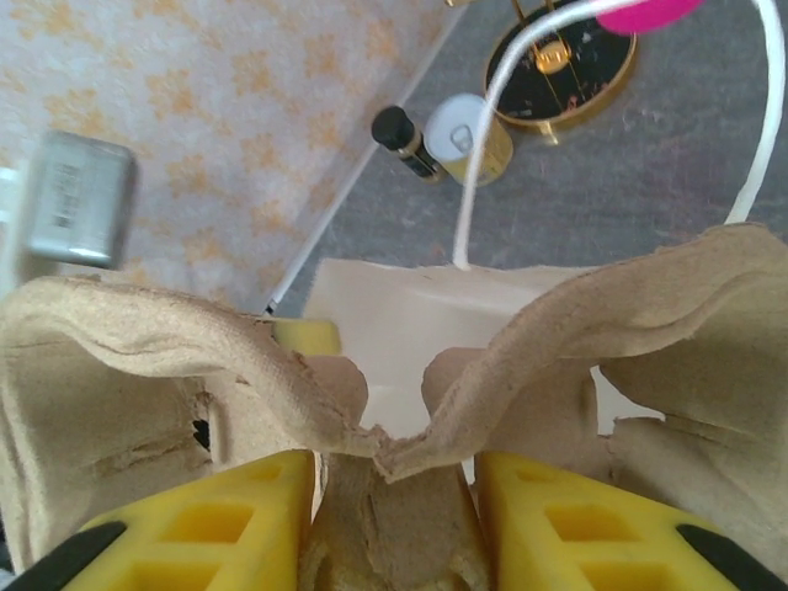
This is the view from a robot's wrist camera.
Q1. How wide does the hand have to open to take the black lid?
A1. about 3.8 centimetres

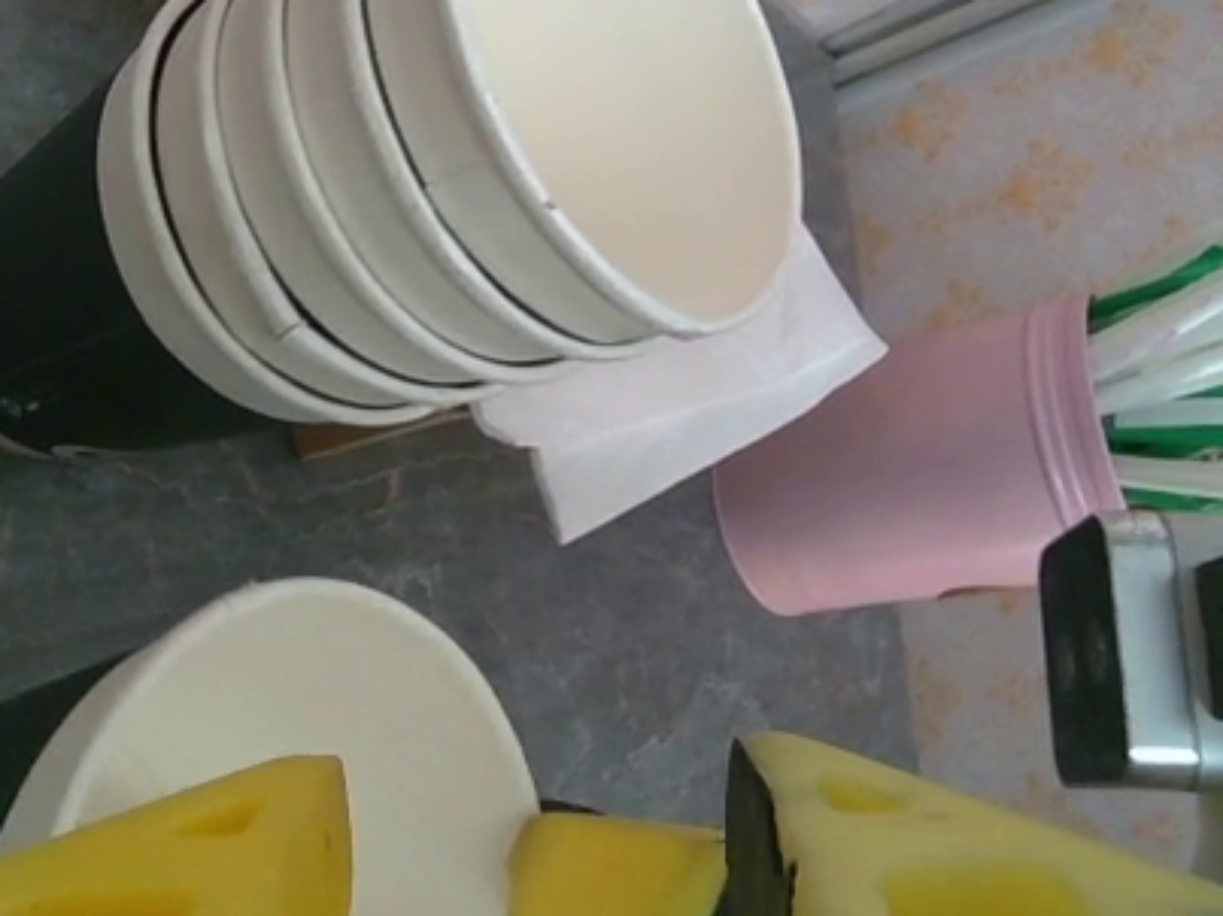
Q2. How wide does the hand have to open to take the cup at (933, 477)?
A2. about 9.7 centimetres

